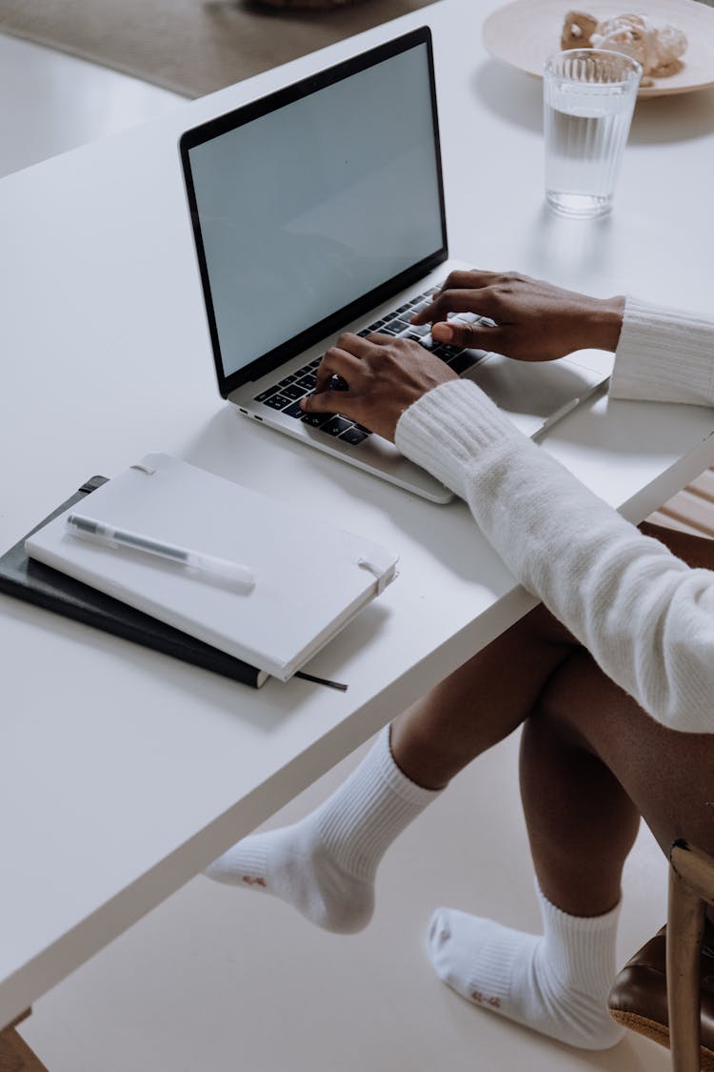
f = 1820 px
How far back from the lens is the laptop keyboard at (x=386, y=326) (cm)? approx. 137.4 centimeters
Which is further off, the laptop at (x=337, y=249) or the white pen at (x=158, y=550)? the laptop
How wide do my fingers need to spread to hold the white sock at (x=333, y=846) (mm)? approx. 92 millimeters
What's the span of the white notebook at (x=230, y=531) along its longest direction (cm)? approx. 20.4 centimeters
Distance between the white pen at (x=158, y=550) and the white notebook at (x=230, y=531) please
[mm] approx. 49 millimeters
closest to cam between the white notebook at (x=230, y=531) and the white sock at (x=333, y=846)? the white notebook
